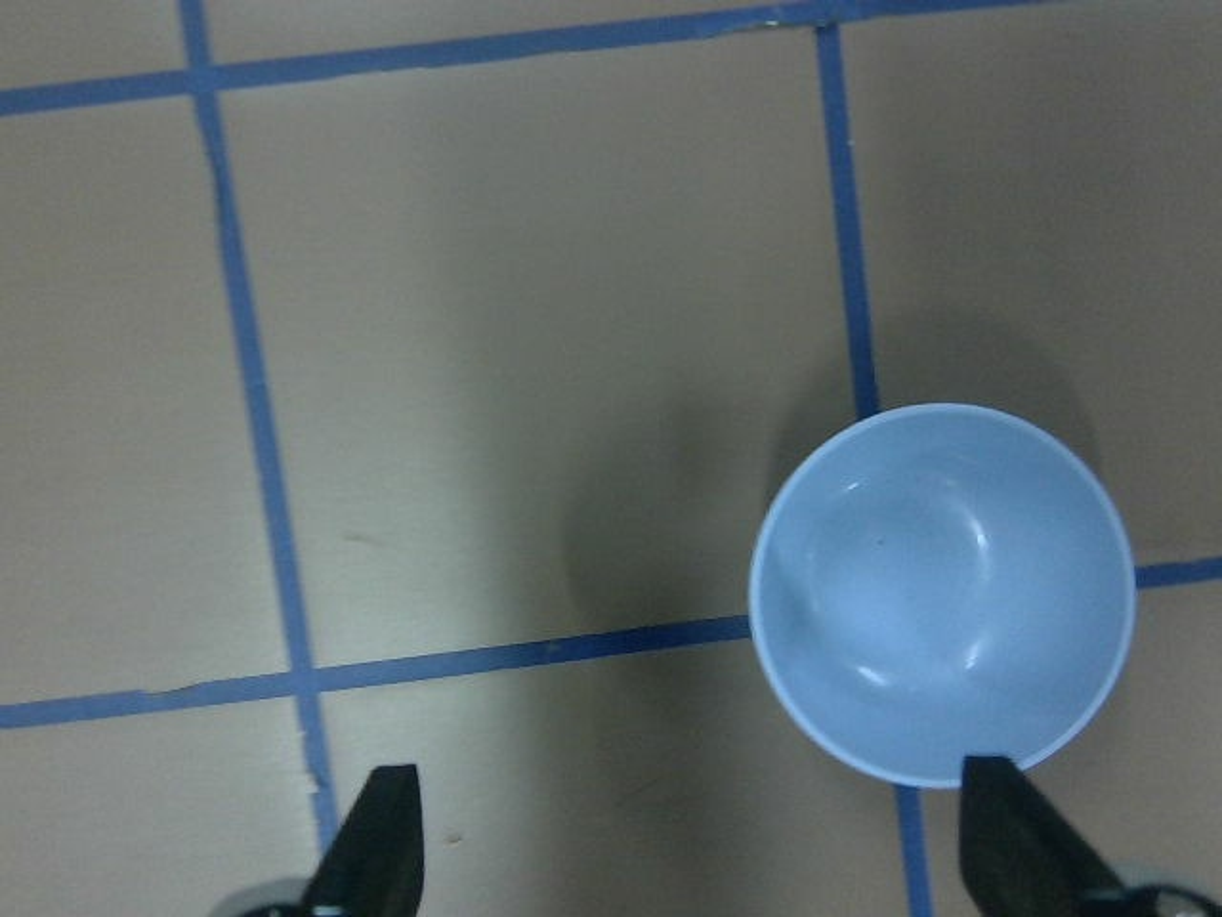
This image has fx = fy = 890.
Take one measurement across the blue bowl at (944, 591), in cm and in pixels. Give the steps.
Actual size ≈ 13.3 cm
Edge pixels: (943, 405), (943, 786)
Size in the image = 786 - 405 = 381 px
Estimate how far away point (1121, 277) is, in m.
0.355
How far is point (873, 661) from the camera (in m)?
0.357
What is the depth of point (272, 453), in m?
0.352
